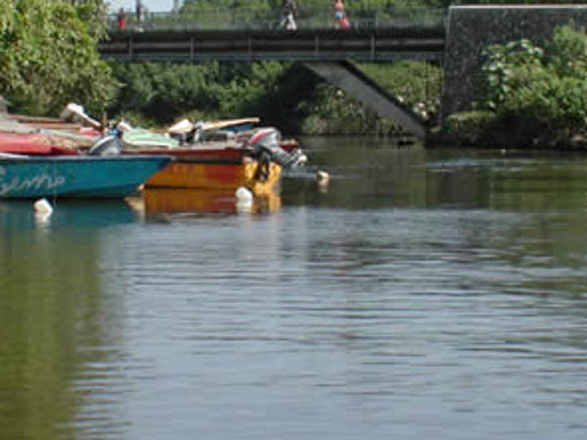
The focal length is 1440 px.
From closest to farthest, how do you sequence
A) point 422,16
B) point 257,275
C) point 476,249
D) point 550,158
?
1. point 257,275
2. point 476,249
3. point 550,158
4. point 422,16

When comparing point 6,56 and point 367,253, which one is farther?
point 6,56

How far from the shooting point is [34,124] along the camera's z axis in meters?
36.2

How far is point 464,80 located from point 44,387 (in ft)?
195

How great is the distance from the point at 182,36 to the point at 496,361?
2410 inches

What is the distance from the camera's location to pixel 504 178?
38.1 metres

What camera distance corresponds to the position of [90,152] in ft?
91.0

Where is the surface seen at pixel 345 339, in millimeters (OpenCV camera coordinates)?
(439, 1022, 12522)

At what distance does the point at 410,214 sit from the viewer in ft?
86.8

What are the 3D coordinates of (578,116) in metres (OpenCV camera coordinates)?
(11.34, -4.16, 58.76)

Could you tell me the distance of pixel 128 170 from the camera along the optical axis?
27058 millimetres

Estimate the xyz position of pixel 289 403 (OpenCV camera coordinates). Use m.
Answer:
(-0.03, 1.25, 9.98)

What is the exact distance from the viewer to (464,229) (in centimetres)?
2310

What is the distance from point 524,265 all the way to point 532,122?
43.7 metres

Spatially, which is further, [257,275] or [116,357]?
[257,275]

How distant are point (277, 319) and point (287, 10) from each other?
5849 centimetres

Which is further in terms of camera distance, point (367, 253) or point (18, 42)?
point (18, 42)

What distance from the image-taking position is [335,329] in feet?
42.8

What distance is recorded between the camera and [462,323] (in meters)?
13.4

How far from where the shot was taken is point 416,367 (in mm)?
11321

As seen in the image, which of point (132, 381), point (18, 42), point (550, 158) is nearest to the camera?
point (132, 381)

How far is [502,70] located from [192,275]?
5019 cm

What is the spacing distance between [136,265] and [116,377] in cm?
694
